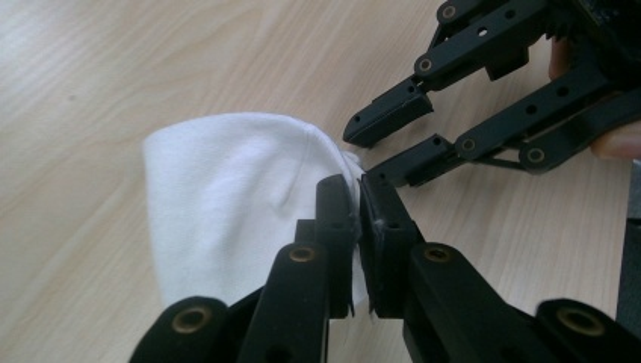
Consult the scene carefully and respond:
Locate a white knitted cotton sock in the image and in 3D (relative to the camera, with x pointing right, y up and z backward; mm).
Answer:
[227, 197], at (-35, -6, -124)

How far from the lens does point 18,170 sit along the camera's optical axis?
0.14 meters

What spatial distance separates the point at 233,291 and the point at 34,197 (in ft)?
0.34

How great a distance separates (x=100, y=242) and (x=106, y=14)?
0.431ft

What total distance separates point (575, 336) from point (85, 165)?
0.590ft

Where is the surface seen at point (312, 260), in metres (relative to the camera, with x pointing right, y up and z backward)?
(-0.002, -0.017, -0.069)

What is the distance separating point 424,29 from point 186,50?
0.488ft

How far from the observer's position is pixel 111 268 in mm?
134

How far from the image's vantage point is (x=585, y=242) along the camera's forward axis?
174 millimetres

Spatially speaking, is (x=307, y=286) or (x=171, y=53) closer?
(x=307, y=286)

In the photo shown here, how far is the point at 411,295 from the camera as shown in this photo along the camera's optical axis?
0.237 ft

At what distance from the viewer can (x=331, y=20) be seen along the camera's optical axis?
8.09 inches

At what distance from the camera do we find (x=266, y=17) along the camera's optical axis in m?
0.20

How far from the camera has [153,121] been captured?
6.37 inches

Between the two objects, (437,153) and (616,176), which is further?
(616,176)

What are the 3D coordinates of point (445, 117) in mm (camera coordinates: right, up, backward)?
(72, 37, -189)

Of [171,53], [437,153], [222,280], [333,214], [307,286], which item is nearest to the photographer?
[307,286]

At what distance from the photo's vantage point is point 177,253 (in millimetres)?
113
